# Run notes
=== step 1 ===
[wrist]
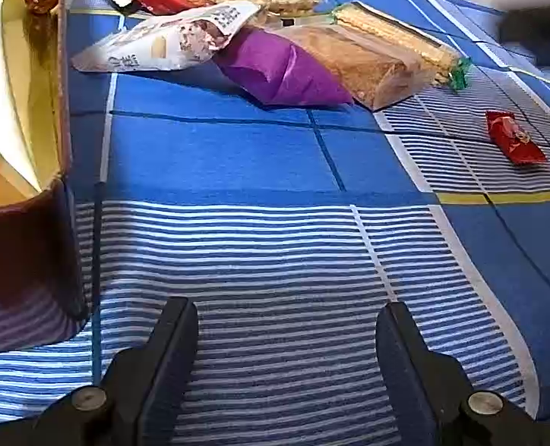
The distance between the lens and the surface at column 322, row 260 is 6.3 inches.
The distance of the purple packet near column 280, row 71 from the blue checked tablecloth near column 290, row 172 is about 1.8 inches.
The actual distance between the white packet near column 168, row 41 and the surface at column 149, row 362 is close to 5.9 inches.
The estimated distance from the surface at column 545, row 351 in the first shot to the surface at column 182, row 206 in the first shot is 5.7 inches.
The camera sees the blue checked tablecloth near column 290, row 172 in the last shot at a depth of 7.4 inches.
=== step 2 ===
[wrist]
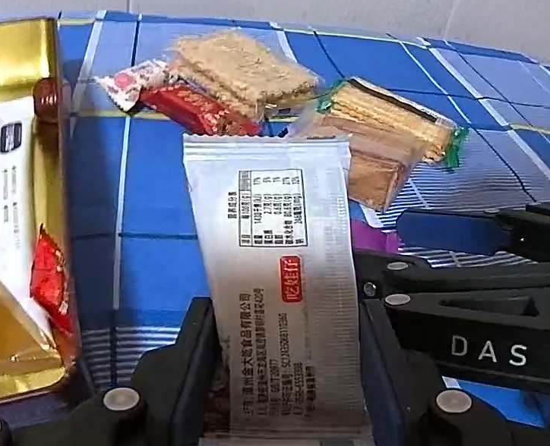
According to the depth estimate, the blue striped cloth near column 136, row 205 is 9.1 inches from the camera.
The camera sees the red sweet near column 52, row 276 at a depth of 6.4 inches.
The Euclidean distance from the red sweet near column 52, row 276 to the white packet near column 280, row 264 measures 3.8 inches.
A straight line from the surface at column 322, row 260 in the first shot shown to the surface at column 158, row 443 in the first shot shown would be 3.7 inches long.
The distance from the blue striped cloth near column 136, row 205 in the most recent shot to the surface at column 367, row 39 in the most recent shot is 12.9 inches.
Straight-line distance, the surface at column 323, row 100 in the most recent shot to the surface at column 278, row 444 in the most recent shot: 10.1 inches.
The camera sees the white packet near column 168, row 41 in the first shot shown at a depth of 7.5 inches.
